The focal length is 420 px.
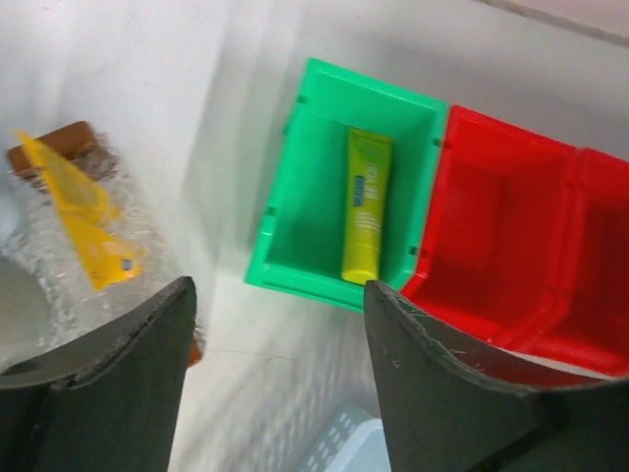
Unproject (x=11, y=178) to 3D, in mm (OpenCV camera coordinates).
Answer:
(-241, -46, 316)

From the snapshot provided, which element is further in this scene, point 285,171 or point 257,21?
point 257,21

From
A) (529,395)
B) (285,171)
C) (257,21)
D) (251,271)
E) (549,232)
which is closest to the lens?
(529,395)

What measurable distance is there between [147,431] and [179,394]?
29 millimetres

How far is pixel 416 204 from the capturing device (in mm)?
333

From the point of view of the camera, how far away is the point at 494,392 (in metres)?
0.060

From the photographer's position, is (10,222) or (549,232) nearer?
(10,222)

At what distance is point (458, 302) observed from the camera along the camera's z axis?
0.416 meters

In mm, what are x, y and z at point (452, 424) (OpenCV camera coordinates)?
(24, 33, 75)

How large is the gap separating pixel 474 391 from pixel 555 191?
358 millimetres

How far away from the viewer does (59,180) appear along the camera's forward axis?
0.222 meters

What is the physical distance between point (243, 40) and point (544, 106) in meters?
0.323

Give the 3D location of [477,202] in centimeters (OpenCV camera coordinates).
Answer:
(16.0, -3.4, 43.1)

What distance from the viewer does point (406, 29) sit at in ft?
1.436

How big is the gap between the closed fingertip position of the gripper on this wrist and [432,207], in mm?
219

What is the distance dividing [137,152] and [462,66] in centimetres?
33.7

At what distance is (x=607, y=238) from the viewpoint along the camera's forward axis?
451 mm

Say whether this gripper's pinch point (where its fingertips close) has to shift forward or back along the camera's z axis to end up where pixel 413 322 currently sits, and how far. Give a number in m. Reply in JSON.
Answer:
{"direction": "back", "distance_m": 0.046}

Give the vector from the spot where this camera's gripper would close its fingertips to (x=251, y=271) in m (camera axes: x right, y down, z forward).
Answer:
(-0.039, 0.009, 0.189)

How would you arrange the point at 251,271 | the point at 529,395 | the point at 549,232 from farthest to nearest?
the point at 549,232 → the point at 251,271 → the point at 529,395

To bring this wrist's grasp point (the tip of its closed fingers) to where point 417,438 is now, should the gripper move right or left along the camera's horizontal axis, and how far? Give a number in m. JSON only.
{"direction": "right", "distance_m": 0.035}

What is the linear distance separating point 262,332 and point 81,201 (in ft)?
0.646

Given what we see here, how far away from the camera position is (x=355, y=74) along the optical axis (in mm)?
332

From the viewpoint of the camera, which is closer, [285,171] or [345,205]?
[285,171]

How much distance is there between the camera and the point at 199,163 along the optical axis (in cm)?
37.7

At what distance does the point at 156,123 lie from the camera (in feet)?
1.220

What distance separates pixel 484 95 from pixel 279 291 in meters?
0.292
